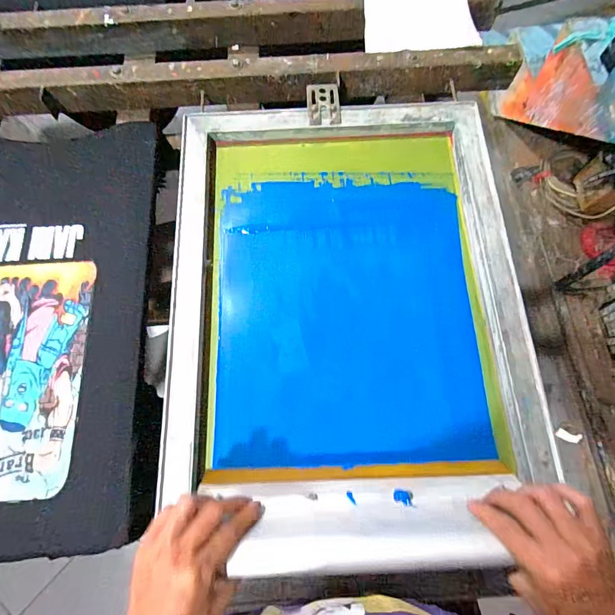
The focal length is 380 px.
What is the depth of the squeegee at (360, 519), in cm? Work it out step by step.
Opposite edges: (201, 492), (518, 480)
Real size ≈ 32.3 cm
Size in the image = √((518 - 201)² + (492 - 480)²) = 317 px
Distance from the camera = focal length × real size / size in the image = 380 × 32.3 / 317 = 38.7 cm
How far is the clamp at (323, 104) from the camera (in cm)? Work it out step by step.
Opposite edges: (321, 84), (321, 124)
Real size ≈ 6.6 cm
Size in the image = 124 - 84 = 40 px
Distance from the camera = focal length × real size / size in the image = 380 × 6.6 / 40 = 62.7 cm
